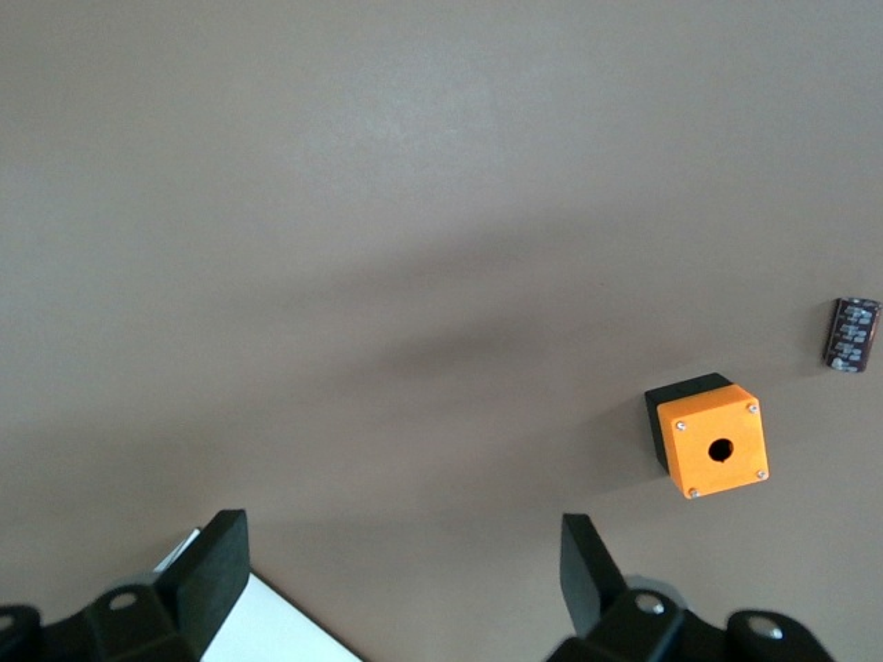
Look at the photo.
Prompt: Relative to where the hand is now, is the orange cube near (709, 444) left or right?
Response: Right, as far as I can tell.

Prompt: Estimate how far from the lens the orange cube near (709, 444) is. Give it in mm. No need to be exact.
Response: I'd estimate 442 millimetres.

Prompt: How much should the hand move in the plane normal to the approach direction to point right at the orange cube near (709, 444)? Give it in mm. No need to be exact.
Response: You'd move 234 millimetres right and 65 millimetres down.

